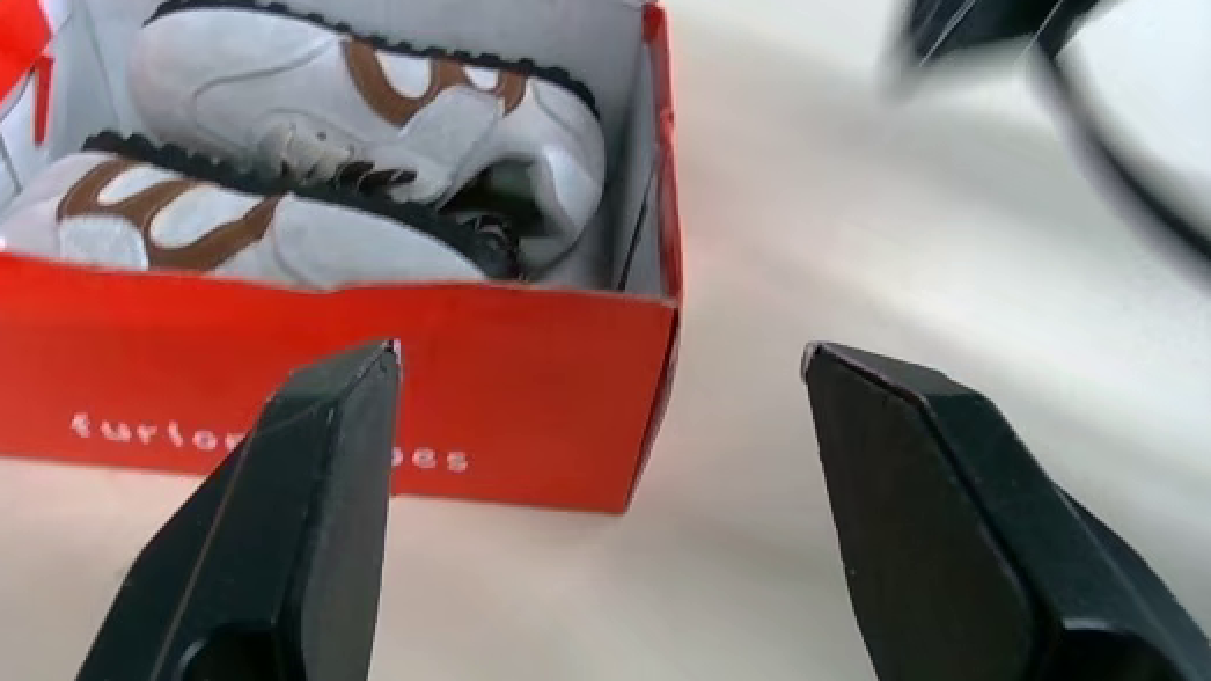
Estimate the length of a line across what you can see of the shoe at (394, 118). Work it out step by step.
Actual size ≈ 14.4 cm
Endpoints: (141, 30), (600, 190)
Size in pixels = sqrt((600 - 141)^2 + (190 - 30)^2) = 486 px
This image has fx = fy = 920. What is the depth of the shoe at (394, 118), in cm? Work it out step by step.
Distance = focal length * actual size / size in pixels = 920 * 14.4 / 486 = 27.3 cm
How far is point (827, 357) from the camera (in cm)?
9.9
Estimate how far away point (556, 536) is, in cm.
24.1
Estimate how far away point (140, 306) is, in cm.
19.1
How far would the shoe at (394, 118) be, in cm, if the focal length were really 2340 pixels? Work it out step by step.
Distance = focal length * actual size / size in pixels = 2340 * 14.4 / 486 = 69.3 cm
